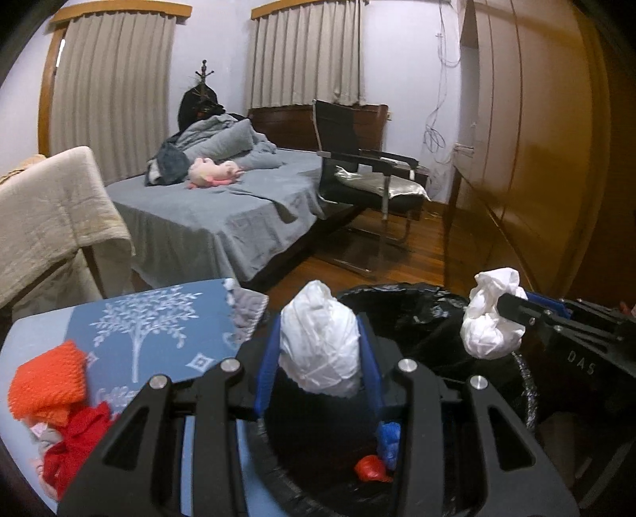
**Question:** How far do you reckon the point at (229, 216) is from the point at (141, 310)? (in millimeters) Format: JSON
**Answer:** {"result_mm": 581}

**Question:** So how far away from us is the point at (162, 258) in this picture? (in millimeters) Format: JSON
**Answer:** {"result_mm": 1009}

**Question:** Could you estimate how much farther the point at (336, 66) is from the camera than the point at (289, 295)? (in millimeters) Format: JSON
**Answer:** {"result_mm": 870}

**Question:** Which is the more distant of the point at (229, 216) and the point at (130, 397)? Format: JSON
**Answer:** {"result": "point at (229, 216)"}

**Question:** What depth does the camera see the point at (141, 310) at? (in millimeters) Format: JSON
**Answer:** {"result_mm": 312}

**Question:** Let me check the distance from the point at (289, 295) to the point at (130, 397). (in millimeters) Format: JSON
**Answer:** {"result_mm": 991}

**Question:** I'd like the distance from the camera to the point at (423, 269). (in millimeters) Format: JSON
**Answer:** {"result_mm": 1456}

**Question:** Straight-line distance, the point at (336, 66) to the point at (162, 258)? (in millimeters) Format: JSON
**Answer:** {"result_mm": 2535}

